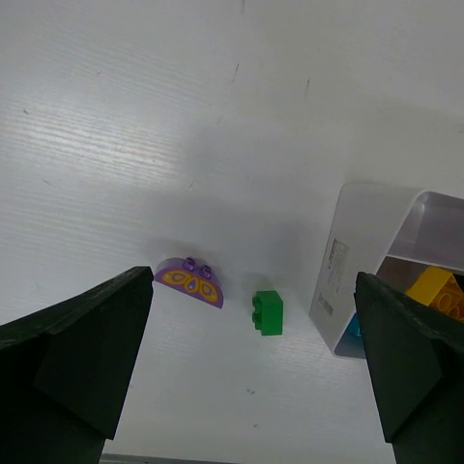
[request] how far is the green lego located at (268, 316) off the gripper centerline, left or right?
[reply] 0.7cm to the right
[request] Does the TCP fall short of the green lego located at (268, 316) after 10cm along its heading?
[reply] no
